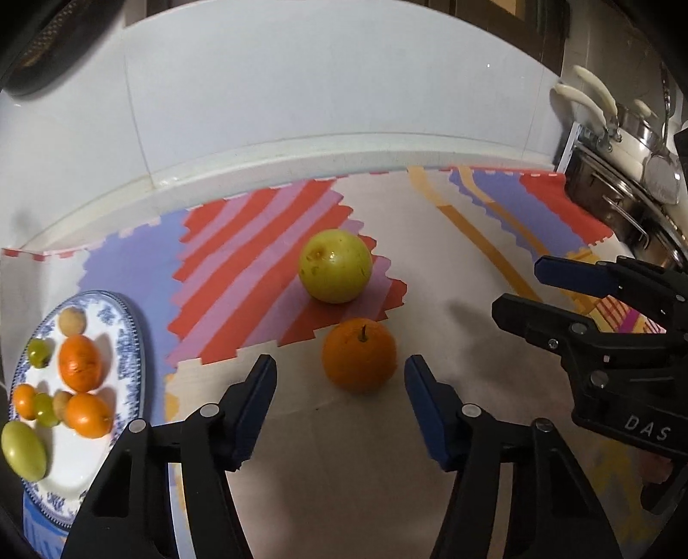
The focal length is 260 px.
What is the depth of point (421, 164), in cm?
31.6
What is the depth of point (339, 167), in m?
0.288
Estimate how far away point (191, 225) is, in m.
0.244
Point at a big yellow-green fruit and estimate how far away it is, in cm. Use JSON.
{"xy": [335, 262], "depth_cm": 15.6}
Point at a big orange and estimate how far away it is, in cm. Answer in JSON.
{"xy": [359, 350], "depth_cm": 12.6}
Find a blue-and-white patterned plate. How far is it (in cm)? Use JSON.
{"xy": [123, 371], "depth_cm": 12.9}
